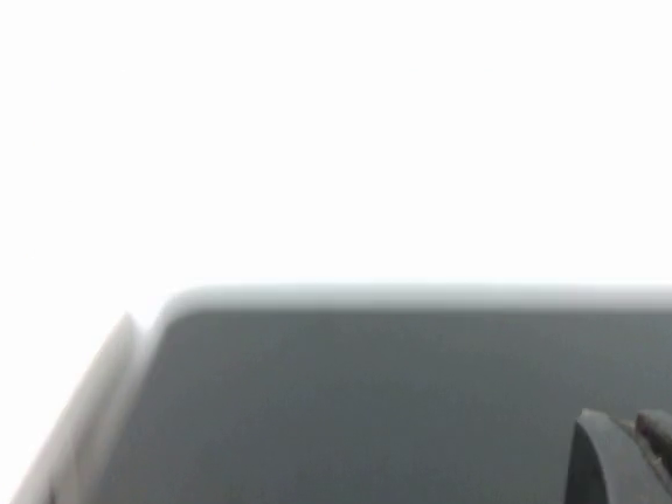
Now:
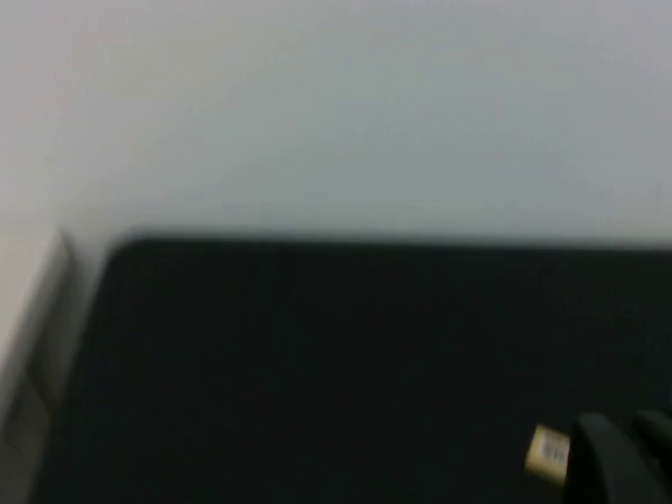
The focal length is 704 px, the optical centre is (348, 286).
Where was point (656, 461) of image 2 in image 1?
on the gripper
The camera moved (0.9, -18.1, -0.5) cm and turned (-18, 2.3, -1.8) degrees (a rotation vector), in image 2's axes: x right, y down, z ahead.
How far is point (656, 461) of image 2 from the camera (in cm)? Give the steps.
Match in image 1: it moves with the camera, so can't triangulate
Depth ~ 9.4 cm
